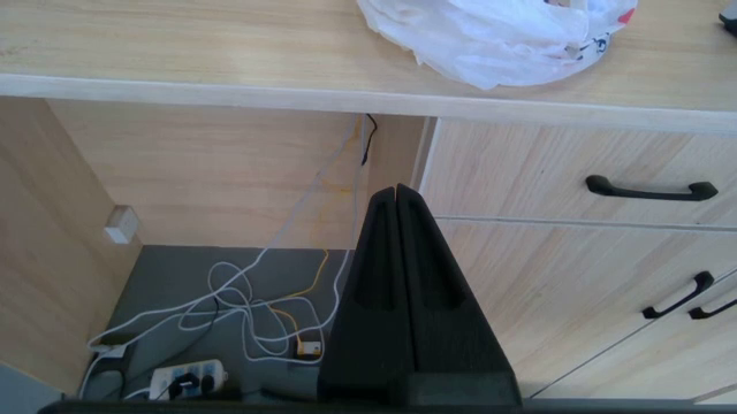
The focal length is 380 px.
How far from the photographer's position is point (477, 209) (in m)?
0.391

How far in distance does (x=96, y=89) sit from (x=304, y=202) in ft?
2.748

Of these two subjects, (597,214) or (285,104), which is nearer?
(285,104)

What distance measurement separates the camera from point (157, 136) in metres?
0.912

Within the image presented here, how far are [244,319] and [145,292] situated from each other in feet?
1.056

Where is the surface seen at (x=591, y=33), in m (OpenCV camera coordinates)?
(0.169, -0.141, 0.295)

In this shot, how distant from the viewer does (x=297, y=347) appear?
3.619 feet

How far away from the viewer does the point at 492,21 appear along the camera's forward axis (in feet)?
0.853

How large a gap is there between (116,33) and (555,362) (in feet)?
2.963

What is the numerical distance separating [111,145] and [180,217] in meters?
0.294

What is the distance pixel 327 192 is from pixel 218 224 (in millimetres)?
385

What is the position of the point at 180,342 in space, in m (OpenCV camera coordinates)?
(-0.557, 0.367, 1.086)

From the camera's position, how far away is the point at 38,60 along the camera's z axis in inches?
11.10

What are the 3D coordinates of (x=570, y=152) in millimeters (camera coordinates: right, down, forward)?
(172, -55, 332)

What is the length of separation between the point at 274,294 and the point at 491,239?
2.973ft

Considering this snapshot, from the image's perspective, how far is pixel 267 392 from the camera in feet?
3.377

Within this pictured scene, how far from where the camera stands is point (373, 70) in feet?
1.017

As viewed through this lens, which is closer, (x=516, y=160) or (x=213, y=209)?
(x=516, y=160)

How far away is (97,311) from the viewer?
1.044 metres

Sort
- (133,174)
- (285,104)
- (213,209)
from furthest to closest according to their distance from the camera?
(213,209) → (133,174) → (285,104)

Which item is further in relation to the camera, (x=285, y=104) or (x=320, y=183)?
(x=320, y=183)

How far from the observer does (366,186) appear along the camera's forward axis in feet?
3.433

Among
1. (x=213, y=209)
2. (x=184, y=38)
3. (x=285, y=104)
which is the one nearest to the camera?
(x=285, y=104)
